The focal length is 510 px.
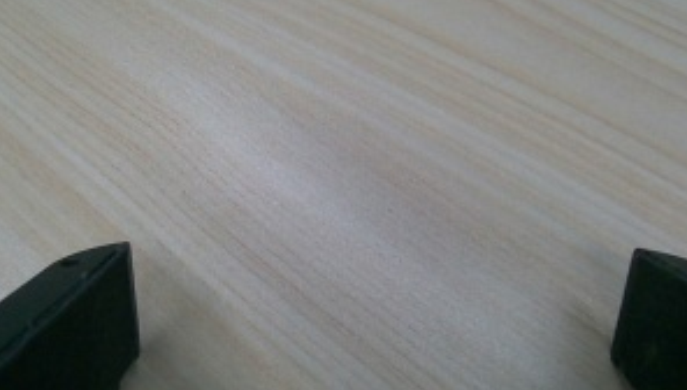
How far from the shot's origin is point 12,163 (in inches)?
4.55

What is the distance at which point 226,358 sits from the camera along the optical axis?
0.095 meters

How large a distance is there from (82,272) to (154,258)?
3.9cm

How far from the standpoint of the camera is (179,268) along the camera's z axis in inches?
4.10

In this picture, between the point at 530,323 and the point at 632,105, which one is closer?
the point at 530,323

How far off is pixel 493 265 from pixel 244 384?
0.056 meters

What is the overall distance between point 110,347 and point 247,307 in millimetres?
33

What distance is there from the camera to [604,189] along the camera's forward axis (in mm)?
118

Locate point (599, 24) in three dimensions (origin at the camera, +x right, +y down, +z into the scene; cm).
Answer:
(7.1, -4.7, 14.5)

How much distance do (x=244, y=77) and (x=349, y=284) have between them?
6.2cm

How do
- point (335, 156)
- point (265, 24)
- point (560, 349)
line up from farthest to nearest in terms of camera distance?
point (265, 24), point (335, 156), point (560, 349)

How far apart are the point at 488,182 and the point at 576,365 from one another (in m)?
0.043

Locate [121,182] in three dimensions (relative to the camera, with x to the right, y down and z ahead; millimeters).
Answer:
(-51, -3, 114)

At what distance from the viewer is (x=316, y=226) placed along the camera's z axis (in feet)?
0.362

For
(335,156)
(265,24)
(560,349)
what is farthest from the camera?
(265,24)

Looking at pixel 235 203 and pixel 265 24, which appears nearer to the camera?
pixel 235 203

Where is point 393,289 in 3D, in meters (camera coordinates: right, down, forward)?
(0.010, 0.019, 0.104)

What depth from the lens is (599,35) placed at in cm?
14.3

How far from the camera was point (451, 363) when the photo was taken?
9.6 cm

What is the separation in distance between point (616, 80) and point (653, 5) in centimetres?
3.3

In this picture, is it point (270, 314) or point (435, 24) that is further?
point (435, 24)

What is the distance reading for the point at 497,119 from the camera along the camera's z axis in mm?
127

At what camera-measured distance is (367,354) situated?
0.097 meters
